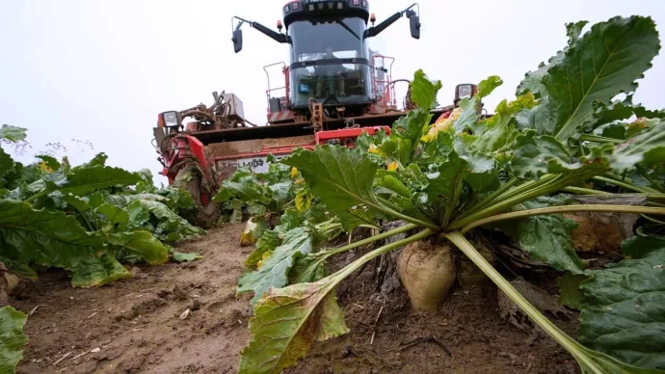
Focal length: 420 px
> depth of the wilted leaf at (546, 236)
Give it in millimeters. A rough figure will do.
~702 millimeters
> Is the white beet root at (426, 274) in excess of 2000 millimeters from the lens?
No
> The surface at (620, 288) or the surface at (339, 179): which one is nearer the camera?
The surface at (620, 288)
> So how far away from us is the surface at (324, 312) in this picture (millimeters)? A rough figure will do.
~703 millimeters
